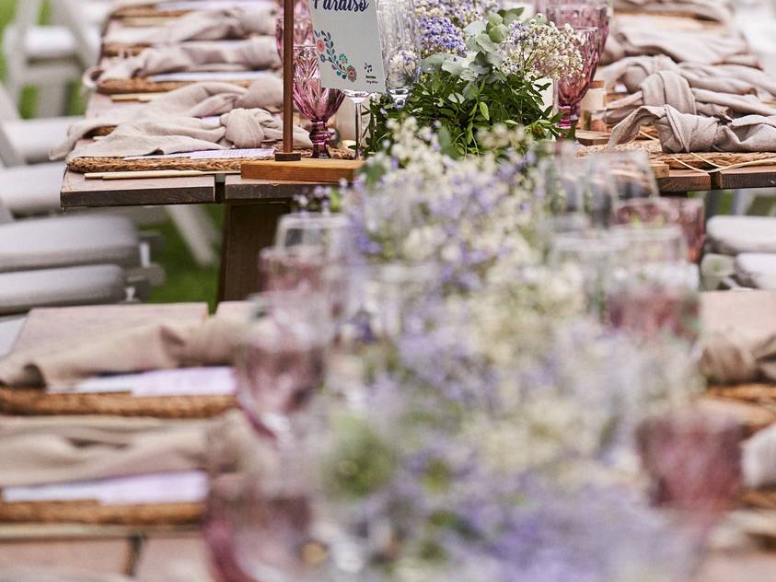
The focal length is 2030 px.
Query: Need to know how long the round woven charger at (178,162) is before moving on.
[A] 58cm
[B] 35cm
Result: [B]
Query: The paper card at (165,382) or the round woven charger at (178,162): which one is nearer the camera?
[A] the round woven charger
[B] the paper card
Result: [B]
Query: What's the distance between the flower arrangement at (480,76) and the beige linen napkin at (191,134)?
[A] 82cm
[B] 42cm
[C] 58cm
Result: [B]
